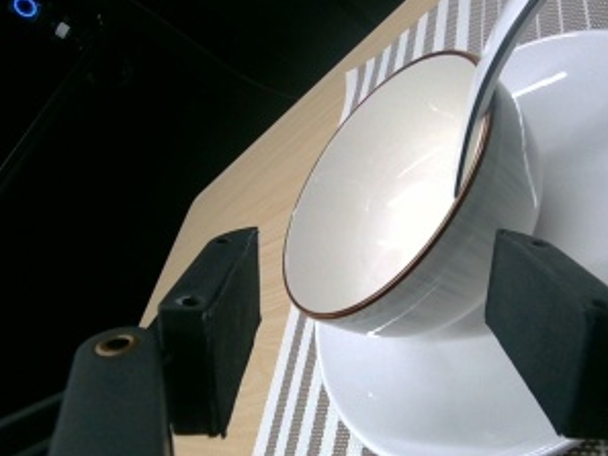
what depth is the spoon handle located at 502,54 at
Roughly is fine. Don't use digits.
Twelve centimetres.
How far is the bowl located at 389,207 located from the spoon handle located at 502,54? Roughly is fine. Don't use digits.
Eleven centimetres.
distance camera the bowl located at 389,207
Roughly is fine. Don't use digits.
Twenty-two centimetres.
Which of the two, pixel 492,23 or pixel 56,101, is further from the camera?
Pixel 56,101.
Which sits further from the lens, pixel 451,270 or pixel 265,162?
Pixel 265,162.
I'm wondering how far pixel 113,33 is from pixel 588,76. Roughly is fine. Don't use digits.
One hundred fifty-six centimetres.
